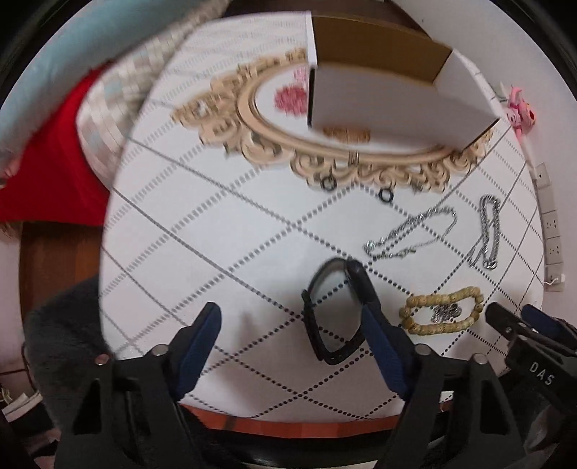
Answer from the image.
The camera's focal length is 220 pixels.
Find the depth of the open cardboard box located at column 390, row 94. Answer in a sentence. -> In camera coordinates, the open cardboard box located at column 390, row 94 has a depth of 0.125 meters.
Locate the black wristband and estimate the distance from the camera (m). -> column 335, row 310, 0.155 meters
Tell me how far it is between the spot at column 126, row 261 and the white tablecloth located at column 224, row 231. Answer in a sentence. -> The straight-line distance between the spot at column 126, row 261 and the white tablecloth located at column 224, row 231 is 0.104 meters.
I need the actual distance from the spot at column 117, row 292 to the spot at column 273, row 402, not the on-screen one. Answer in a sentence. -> A string stretched from the spot at column 117, row 292 to the spot at column 273, row 402 would measure 0.171 meters.
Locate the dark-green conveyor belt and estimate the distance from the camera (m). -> There isn't a dark-green conveyor belt in this view.
